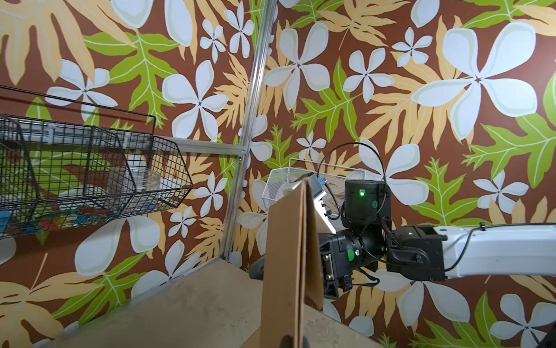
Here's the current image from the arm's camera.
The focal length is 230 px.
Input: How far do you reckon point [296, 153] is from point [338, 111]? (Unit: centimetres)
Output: 18.5
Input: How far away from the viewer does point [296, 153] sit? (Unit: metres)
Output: 0.766
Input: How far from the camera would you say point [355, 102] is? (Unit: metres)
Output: 0.657
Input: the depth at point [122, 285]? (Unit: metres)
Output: 0.597
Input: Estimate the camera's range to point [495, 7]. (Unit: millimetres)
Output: 490
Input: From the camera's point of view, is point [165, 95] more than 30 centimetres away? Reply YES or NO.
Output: YES.
